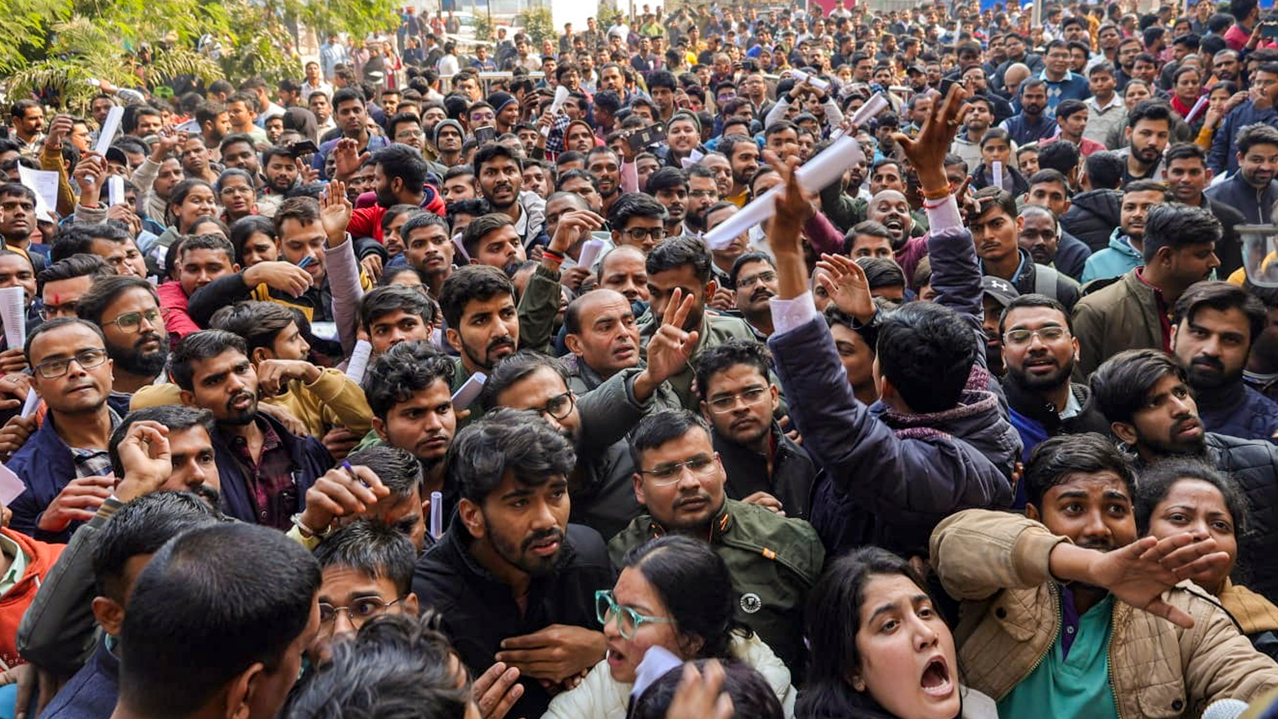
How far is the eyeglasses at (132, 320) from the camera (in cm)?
412.1
